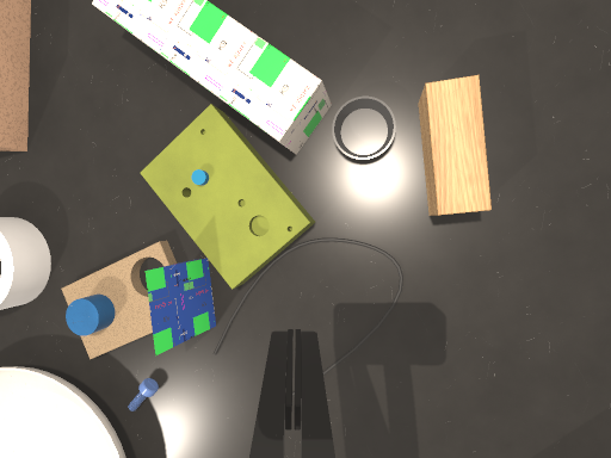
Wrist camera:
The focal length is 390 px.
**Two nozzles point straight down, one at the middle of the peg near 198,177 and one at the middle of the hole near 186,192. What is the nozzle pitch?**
2.2 cm

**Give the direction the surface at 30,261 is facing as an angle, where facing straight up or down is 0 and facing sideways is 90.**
90°

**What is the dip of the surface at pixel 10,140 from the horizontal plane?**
90°

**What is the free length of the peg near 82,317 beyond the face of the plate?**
2.6 cm

